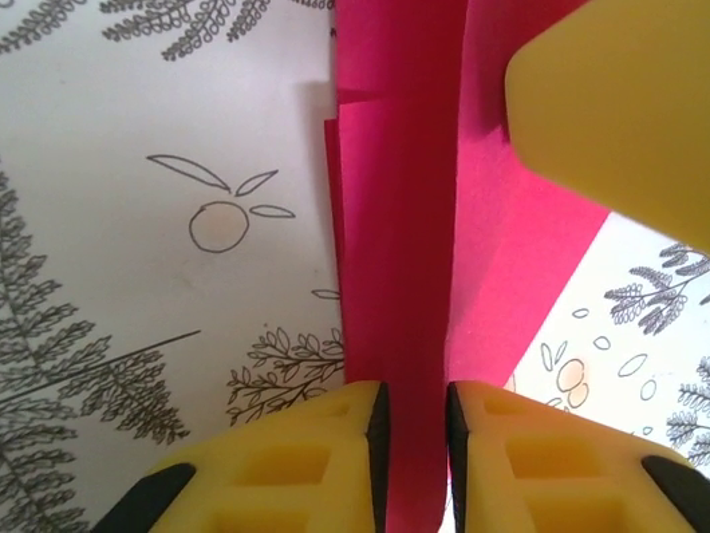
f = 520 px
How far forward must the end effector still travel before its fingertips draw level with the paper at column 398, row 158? 1.8 centimeters forward.
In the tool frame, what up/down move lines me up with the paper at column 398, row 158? 4.0 centimeters up.
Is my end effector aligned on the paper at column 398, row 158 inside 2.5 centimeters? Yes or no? no
